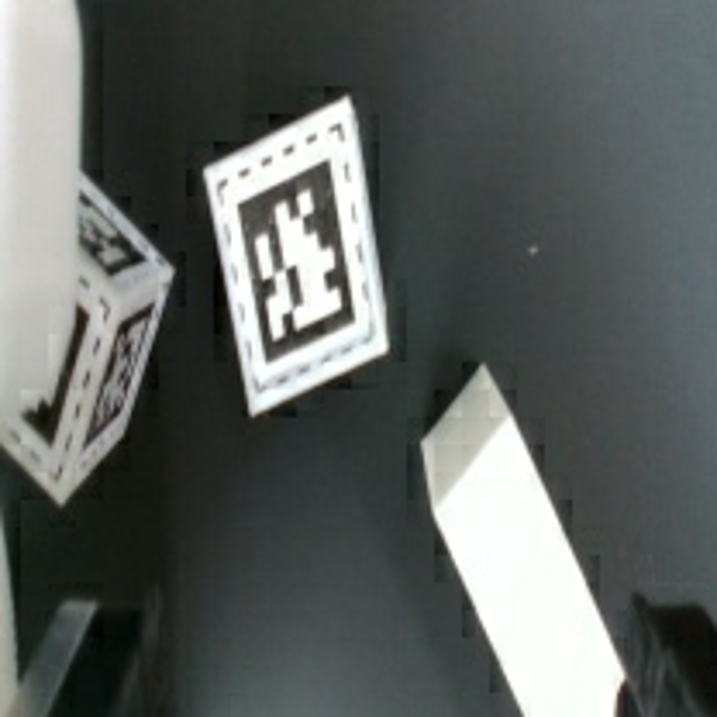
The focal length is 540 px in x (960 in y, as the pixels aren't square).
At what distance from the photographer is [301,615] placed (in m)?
0.153

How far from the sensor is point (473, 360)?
0.144m

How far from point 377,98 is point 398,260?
2.4 cm

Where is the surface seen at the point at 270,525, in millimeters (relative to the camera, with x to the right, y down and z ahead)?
(-24, 26, 150)

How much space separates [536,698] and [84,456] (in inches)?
4.19

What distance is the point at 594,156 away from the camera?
0.137 metres

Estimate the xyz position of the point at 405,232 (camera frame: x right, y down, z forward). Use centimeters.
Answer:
(1.2, -1.8, 14.1)

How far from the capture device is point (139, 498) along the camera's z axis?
151 millimetres

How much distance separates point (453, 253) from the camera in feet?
0.462

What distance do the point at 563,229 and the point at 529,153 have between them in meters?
0.014

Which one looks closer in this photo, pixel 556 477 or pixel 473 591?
pixel 473 591

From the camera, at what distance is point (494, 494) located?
0.116m

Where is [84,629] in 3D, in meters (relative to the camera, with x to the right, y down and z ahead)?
(-0.038, 0.021, 0.075)

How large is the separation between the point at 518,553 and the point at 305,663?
0.219ft

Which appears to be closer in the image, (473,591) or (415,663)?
(473,591)

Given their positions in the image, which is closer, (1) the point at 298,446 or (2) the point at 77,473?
(2) the point at 77,473

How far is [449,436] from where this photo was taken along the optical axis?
0.439ft

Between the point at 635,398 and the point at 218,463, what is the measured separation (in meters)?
0.111

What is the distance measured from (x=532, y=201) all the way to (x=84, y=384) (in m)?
0.108

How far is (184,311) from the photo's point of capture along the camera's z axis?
14.5 centimetres

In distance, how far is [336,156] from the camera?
110mm
